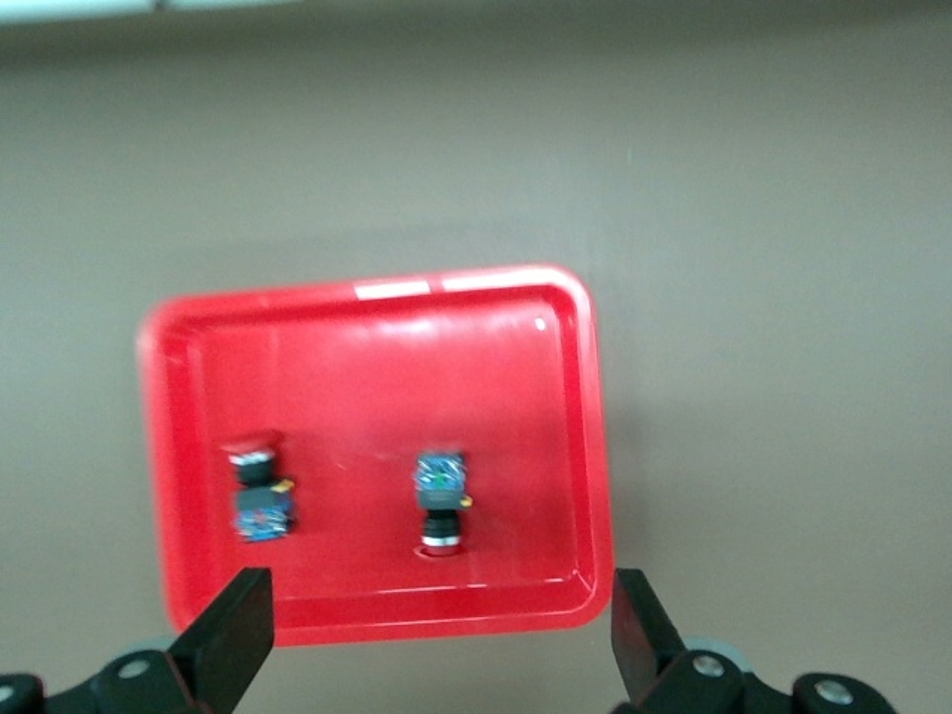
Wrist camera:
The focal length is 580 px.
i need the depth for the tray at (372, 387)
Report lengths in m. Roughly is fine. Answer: 0.45 metres.
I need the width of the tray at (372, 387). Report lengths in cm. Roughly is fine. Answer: 33 centimetres.
